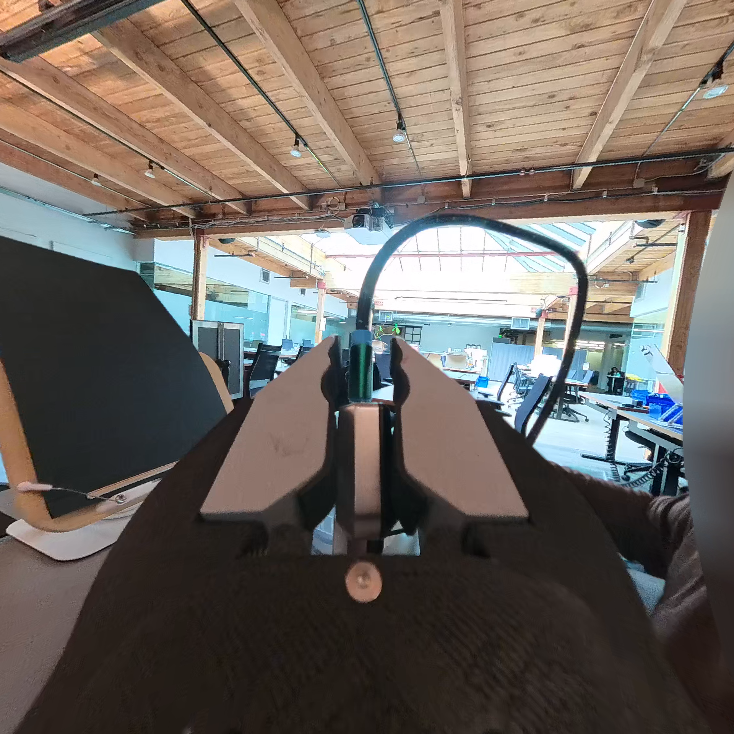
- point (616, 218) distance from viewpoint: 3.67 m
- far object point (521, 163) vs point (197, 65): point (521, 163)
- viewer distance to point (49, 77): 2.95 m
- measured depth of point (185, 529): 0.06 m
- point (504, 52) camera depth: 2.41 m
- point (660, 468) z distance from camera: 2.49 m
